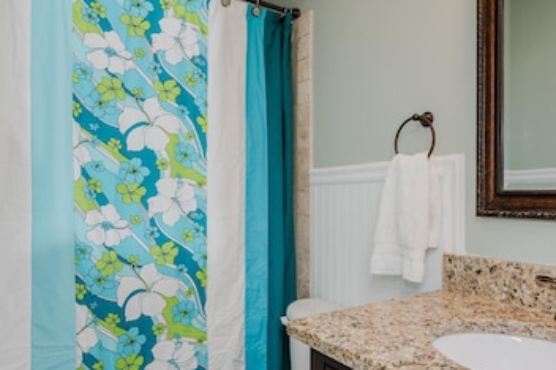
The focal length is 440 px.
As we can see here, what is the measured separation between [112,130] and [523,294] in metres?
1.41

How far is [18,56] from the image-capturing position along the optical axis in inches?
59.9

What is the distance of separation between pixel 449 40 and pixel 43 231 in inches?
55.6

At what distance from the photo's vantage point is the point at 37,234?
4.94 ft

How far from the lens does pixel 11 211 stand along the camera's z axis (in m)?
1.48

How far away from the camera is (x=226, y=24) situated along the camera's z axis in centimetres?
188

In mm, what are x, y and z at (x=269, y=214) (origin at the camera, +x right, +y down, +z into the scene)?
(-28, 132, 1895)

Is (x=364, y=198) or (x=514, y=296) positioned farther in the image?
(x=364, y=198)

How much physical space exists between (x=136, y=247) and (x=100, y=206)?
7.5 inches

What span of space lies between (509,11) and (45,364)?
1.76m

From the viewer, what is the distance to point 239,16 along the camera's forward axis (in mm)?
1904

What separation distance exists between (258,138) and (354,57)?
0.52 meters

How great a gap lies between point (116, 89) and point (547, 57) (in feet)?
4.50

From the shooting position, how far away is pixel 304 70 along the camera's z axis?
77.7 inches

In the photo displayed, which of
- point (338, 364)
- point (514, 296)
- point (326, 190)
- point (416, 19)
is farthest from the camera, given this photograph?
point (326, 190)

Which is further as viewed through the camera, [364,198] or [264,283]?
[264,283]

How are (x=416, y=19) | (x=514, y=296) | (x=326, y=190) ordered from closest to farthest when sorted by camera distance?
(x=514, y=296) → (x=416, y=19) → (x=326, y=190)

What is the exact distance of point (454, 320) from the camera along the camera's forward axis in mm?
918

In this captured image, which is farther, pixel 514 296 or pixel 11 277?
pixel 11 277

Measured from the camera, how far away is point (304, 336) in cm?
89

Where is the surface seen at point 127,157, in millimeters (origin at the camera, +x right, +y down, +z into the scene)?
(-530, -92, 1649)

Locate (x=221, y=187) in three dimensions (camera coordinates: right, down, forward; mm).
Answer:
(-217, 16, 1811)

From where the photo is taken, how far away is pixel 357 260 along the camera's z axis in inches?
62.9
